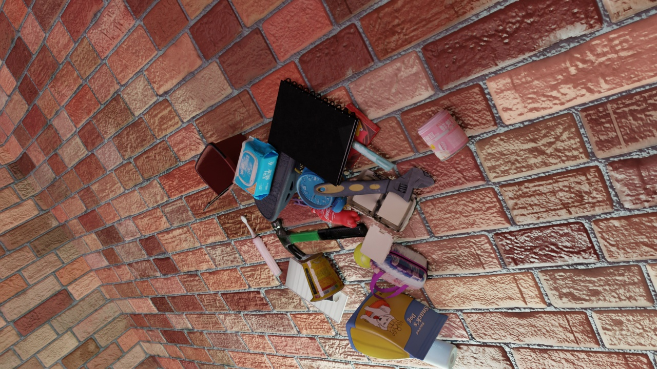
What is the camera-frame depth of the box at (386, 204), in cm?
107.3
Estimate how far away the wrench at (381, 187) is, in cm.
102.3
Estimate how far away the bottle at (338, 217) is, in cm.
118.4
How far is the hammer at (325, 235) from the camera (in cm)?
126.9
